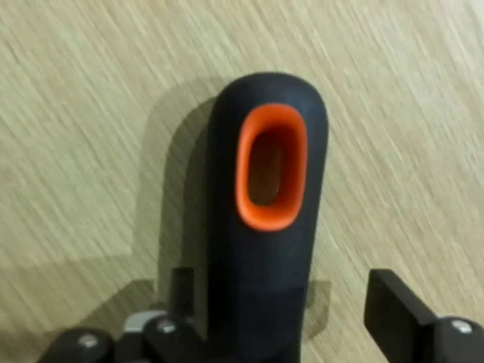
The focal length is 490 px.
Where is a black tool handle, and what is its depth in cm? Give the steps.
Position in the image: (266, 273)
Endpoints: (207, 226), (314, 238)
Span in the image = √((314 - 207)² + (238 - 226)²) = 108 px
True span ≈ 3.6 cm
Distance from the camera = focal length × true span / span in the image = 490 × 3.6 / 108 = 16.3 cm
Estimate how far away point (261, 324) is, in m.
0.166
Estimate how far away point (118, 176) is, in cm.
17.6
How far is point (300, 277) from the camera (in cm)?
16.6
